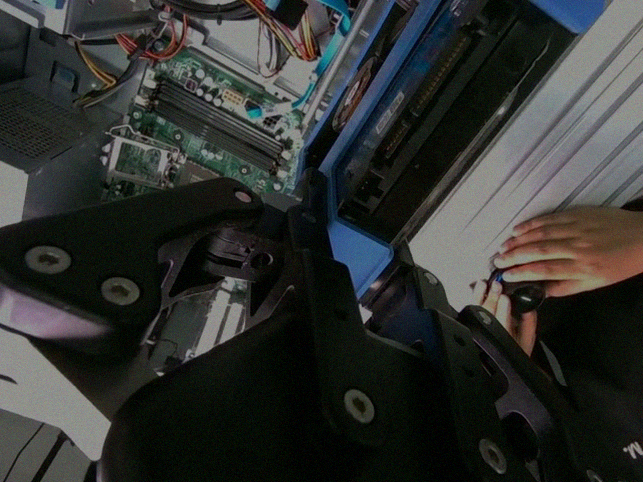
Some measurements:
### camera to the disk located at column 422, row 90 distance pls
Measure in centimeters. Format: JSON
{"estimate_cm": 12.0}

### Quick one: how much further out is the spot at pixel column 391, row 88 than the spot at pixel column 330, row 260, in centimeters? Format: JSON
{"estimate_cm": 3.8}

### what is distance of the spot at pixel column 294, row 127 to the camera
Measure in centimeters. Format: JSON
{"estimate_cm": 39.8}

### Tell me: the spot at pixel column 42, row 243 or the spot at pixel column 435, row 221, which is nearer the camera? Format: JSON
{"estimate": "spot at pixel column 42, row 243"}

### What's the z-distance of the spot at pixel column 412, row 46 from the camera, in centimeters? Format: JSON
{"estimate_cm": 13.2}

